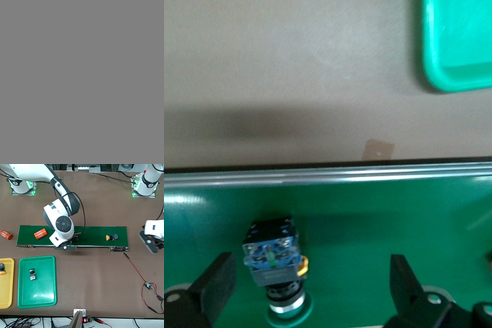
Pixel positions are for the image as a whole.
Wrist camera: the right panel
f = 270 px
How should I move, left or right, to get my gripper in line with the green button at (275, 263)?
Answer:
For the green button at (275, 263), it's left.
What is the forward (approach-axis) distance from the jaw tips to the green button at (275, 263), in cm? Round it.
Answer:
3 cm forward.
